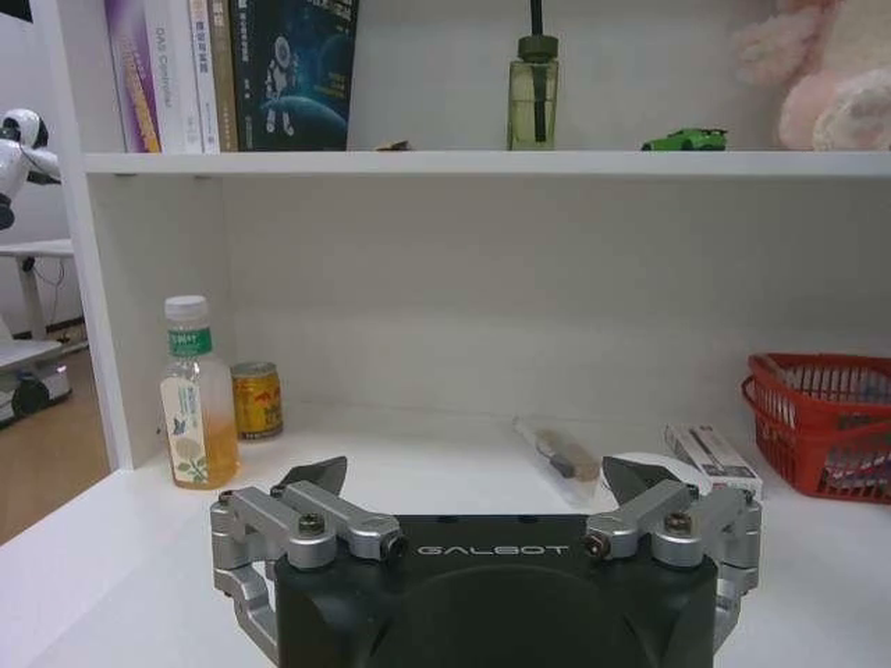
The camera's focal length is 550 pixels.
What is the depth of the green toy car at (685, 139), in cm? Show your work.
Physical span: about 6.9 cm
Opposite edges: (650, 139), (726, 139)
Span in pixels = 726 - 650 = 76 px
Depth = focal length * physical span / span in pixels = 550 * 6.9 / 76 = 49.9 cm
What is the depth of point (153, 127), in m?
0.576
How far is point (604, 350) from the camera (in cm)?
74.3
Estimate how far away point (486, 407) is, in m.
0.791
